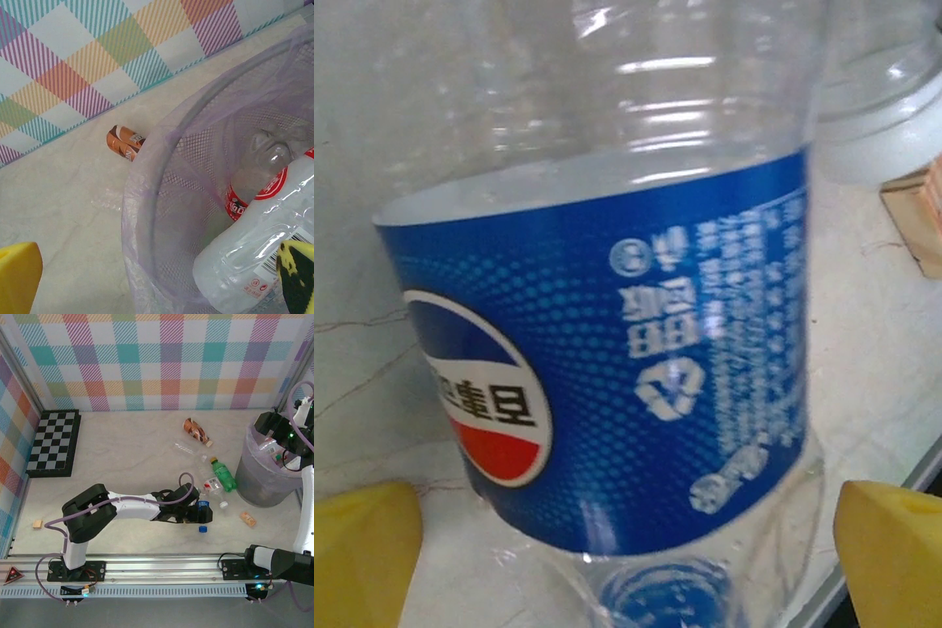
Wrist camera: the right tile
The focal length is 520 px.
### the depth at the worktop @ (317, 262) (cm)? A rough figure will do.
8 cm

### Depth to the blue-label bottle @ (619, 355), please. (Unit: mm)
50 mm

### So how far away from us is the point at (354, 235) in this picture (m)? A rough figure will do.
0.08 m

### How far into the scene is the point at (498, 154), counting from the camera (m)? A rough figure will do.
0.10 m

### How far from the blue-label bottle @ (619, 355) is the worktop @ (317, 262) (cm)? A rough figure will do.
6 cm

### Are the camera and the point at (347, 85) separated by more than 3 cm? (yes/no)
yes

